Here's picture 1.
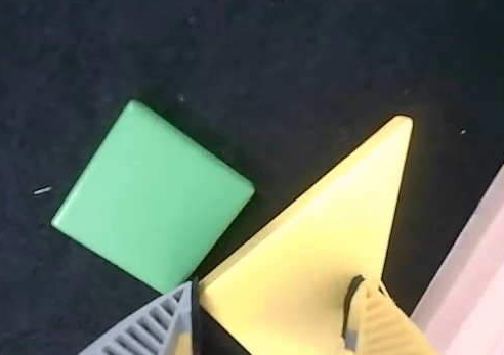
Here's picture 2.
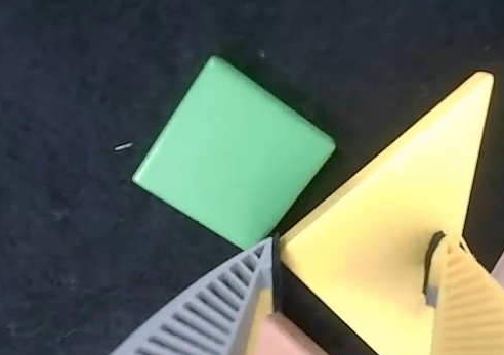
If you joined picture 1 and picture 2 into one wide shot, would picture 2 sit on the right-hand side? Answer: no
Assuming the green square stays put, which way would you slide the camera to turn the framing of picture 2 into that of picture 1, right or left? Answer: right
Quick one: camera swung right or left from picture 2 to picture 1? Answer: right
